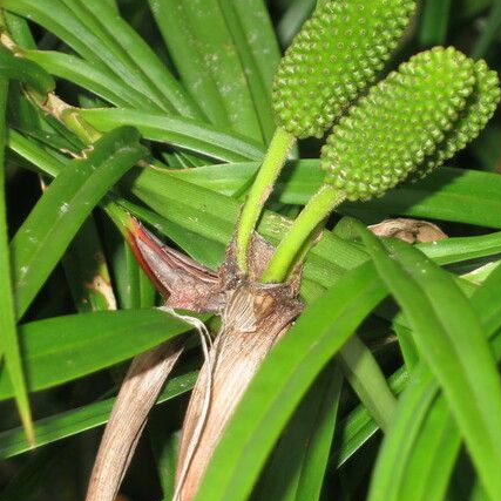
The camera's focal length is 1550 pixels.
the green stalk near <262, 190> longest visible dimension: 4.2cm
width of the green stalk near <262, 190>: 0.6cm
